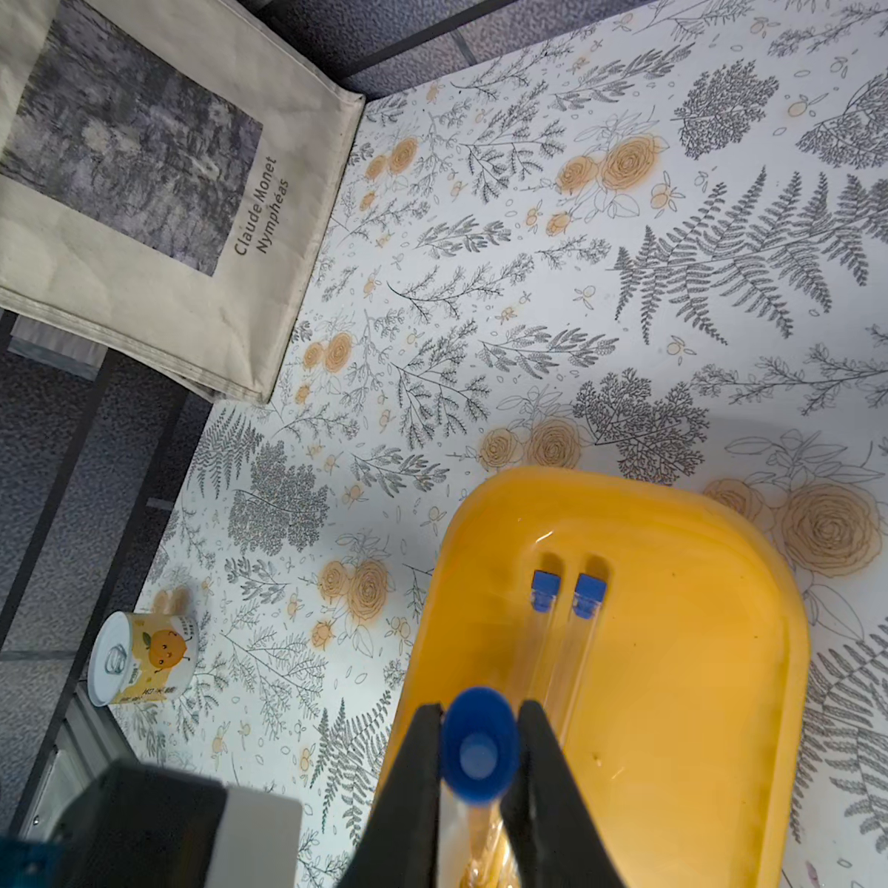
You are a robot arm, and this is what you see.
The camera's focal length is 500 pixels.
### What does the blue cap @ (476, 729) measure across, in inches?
0.5 in

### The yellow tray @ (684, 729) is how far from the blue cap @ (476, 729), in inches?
7.5 in

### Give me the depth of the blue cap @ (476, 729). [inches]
3.4 in

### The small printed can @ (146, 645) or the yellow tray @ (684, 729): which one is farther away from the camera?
the small printed can

